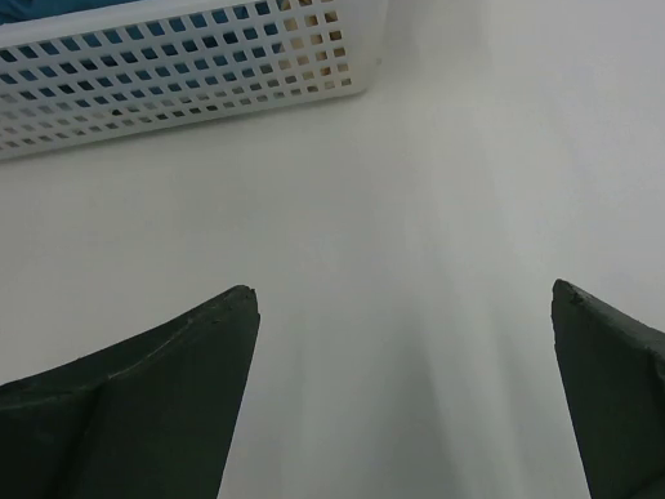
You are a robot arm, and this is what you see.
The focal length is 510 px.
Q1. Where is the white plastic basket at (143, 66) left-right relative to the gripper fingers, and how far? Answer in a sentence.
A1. Compared with the fingertips, the white plastic basket at (143, 66) sits off to the side by 13 centimeters to the left.

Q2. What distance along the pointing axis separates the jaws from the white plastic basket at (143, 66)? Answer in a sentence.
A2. Along the gripper's pointing direction, the white plastic basket at (143, 66) lies ahead of the fingertips by 15 centimeters.

